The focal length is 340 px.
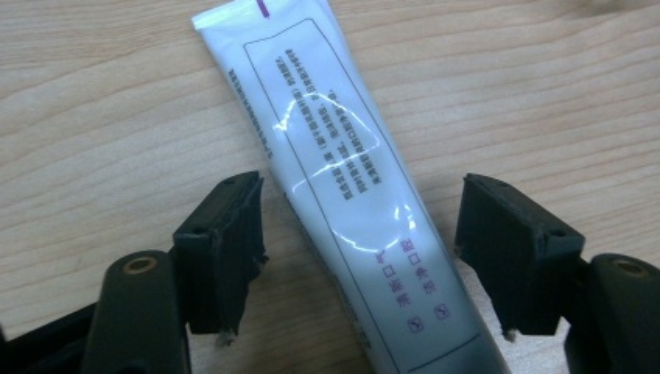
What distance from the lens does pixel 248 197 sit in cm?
8.2

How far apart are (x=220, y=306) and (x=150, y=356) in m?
0.021

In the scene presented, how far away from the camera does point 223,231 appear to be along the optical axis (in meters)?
0.067

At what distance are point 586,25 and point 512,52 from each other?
1.34 inches

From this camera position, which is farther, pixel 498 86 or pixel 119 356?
pixel 498 86

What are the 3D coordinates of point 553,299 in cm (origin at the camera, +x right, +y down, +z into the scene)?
(4.4, 2.2, 6.7)

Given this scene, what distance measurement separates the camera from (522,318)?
6.9 cm

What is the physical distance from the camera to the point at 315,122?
0.098 meters

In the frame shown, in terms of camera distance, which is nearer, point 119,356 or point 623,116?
point 119,356

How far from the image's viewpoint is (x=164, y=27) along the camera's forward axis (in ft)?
0.406

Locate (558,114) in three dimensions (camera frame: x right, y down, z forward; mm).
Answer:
(83, -27, 122)

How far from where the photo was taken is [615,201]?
11.5cm

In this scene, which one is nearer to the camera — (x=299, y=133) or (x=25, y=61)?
(x=299, y=133)

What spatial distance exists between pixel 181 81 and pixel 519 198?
112 millimetres

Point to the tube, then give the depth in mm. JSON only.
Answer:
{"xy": [347, 194], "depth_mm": 91}

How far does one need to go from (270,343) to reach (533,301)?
0.232ft

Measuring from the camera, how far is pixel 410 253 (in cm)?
8.6

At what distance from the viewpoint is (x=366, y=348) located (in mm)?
86
